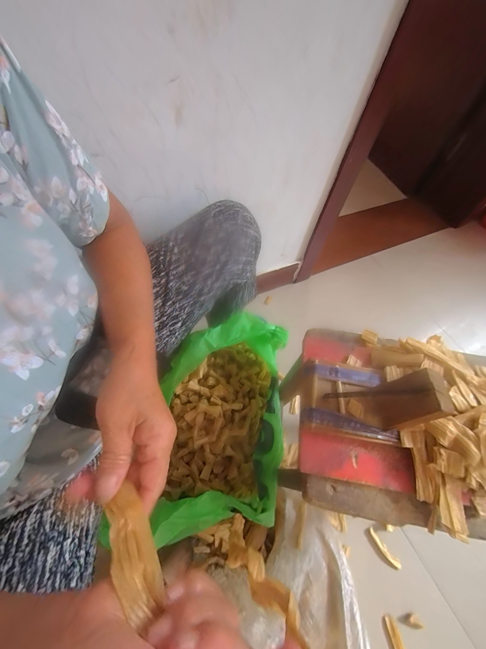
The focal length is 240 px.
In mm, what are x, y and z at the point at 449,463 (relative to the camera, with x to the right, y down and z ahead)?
(215, 144, 251)

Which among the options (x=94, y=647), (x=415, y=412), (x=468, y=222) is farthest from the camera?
(x=468, y=222)

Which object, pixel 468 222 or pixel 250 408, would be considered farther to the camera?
pixel 468 222

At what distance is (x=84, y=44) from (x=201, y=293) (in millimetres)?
336

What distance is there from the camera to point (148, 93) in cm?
34.3

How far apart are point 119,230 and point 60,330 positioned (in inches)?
5.49

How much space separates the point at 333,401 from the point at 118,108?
0.49 metres

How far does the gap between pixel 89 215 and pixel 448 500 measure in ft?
1.56

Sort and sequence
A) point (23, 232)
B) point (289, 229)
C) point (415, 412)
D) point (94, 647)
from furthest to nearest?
point (289, 229) → point (415, 412) → point (23, 232) → point (94, 647)

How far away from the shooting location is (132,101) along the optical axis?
1.119 ft

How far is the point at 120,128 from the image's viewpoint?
14.18 inches

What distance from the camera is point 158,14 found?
29.3cm

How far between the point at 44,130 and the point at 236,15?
0.980ft

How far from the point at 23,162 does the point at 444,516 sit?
49.9 cm

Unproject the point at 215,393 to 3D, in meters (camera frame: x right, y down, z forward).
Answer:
(-0.061, 0.154, 0.538)

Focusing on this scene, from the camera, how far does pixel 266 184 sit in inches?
22.41

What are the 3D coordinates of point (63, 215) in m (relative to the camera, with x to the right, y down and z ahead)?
(-0.175, -0.106, 0.235)

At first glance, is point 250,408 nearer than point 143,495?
No

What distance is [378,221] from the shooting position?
1278 mm

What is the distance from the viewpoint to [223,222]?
412 mm

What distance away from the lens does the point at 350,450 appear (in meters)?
0.28

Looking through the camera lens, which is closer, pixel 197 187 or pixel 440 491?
pixel 440 491

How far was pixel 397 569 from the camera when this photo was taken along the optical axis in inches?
22.10
